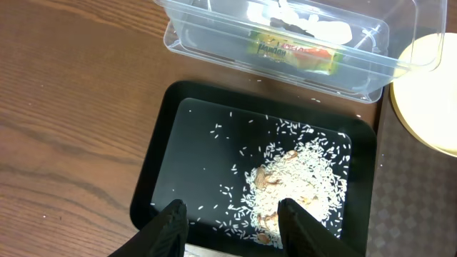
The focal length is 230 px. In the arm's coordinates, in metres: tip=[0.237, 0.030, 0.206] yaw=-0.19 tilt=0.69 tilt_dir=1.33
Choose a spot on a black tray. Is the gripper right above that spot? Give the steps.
Black tray: at (196, 163)
Where the gripper would land: (222, 192)
Gap right in the picture ~ -0.035 m
Gap up in the picture ~ 0.038 m
Picture right, in the arm's axes = (cos(yaw), sin(yaw)) = (cos(-0.19), sin(-0.19)) = (0.982, -0.189)
Picture up, in the arm's axes = (-sin(yaw), cos(yaw)) = (0.189, 0.982)
Move = gap right * picture right + gap up * picture up = -0.035 * (0.982, -0.189) + 0.038 * (0.189, 0.982) = (-0.027, 0.044) m
Goal = tip + move = (0.237, 0.030) + (-0.027, 0.044) = (0.210, 0.074) m
Length of the move = sqrt((-0.027)**2 + 0.044**2) = 0.052 m
Lined up (within 0.02 m)? 0.052 >= 0.02, so no
